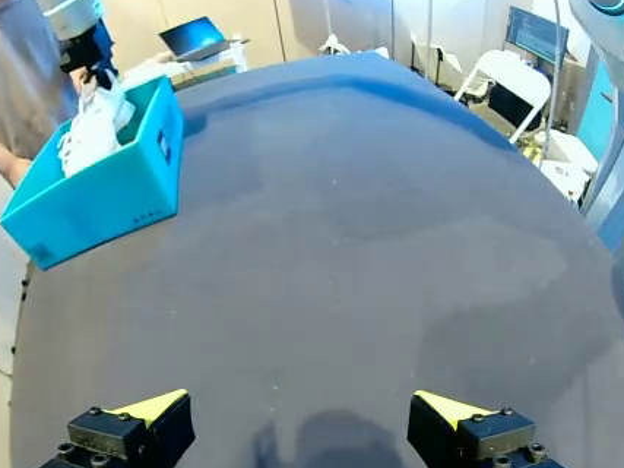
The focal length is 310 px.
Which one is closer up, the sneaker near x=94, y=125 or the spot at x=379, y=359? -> spot at x=379, y=359
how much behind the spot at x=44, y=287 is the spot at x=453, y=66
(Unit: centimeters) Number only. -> 124.5
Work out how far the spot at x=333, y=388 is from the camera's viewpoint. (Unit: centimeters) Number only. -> 26.1
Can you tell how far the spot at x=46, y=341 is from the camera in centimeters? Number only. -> 31.1
